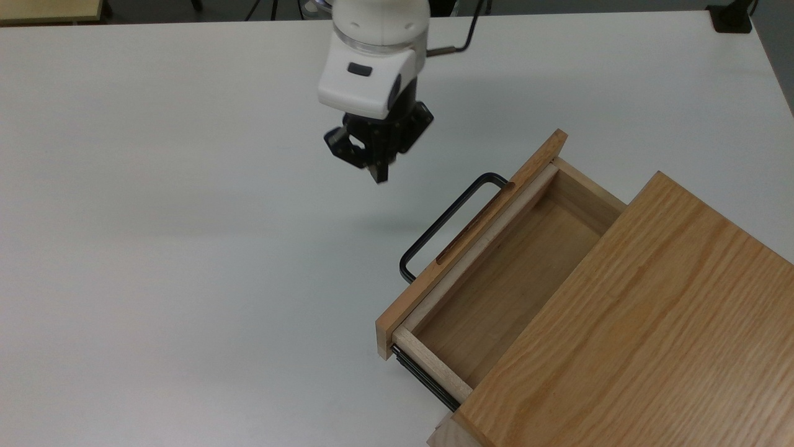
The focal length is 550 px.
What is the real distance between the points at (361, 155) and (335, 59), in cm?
15.8
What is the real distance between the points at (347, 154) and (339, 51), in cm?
14.4
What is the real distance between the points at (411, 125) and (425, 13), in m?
0.171
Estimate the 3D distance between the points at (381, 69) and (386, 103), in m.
0.030
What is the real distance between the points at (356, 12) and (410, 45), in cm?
5.5
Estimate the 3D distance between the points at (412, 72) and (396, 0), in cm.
7.8
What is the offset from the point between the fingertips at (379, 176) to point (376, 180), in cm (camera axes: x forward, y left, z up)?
-0.9, 0.3, -0.6
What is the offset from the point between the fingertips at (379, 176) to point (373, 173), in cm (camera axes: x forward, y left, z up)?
-2.1, 0.7, 0.1
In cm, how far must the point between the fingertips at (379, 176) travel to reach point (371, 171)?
2.7
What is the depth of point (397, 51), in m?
0.481
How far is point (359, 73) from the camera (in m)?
0.477
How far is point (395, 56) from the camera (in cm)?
48.0
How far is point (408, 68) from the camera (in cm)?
49.6
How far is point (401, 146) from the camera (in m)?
0.644
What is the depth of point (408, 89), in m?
0.537
